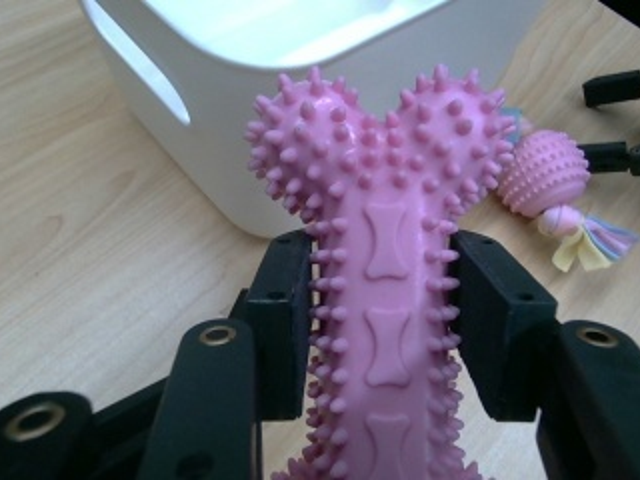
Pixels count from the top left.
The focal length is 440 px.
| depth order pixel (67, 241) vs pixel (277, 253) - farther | pixel (67, 241) |
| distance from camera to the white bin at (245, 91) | 0.145 metres |
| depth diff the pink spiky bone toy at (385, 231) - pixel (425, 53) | -0.104 metres |
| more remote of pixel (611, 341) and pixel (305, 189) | pixel (305, 189) |
